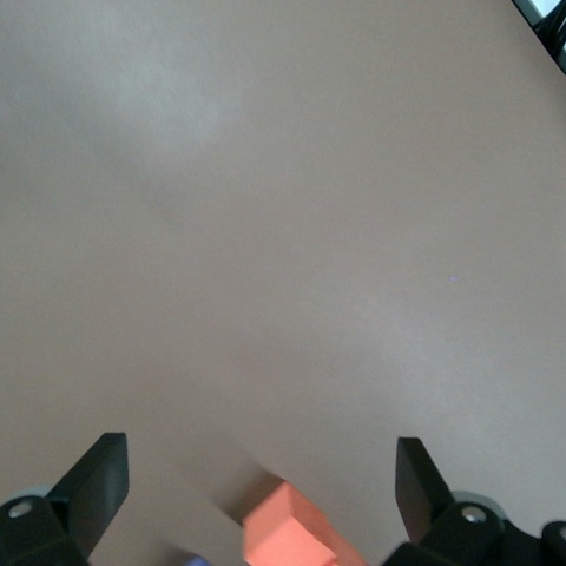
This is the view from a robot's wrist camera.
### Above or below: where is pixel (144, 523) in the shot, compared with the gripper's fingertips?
Below.

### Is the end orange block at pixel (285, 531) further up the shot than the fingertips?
No.

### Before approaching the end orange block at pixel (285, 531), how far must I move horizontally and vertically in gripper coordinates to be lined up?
0.5 centimeters right and 18.2 centimeters down.

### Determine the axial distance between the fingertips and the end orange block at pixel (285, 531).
23.7 centimeters.

